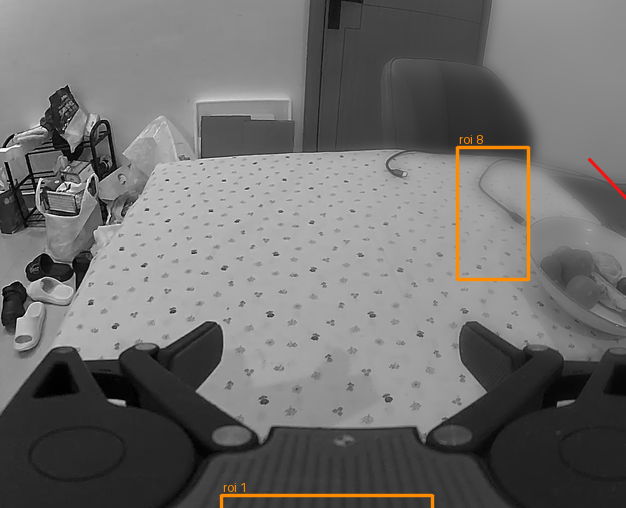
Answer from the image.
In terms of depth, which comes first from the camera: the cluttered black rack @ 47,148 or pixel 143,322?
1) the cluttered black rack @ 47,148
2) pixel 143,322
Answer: 2
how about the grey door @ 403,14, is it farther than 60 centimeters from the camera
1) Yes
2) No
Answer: 1
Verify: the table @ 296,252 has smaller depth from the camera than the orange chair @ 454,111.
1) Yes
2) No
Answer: 1
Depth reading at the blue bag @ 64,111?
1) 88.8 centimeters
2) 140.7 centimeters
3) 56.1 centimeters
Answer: 2
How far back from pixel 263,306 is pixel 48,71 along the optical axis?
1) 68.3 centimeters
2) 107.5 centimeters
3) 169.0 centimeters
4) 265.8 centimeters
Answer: 2
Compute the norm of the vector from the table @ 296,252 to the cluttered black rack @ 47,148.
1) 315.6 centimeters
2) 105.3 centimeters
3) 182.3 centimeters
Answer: 3
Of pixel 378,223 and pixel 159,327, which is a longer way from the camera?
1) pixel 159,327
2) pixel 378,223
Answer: 2
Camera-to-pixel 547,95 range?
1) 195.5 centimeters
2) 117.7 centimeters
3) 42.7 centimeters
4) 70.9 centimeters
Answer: 2
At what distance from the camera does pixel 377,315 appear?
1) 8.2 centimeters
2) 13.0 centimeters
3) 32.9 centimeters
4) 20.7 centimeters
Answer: 3
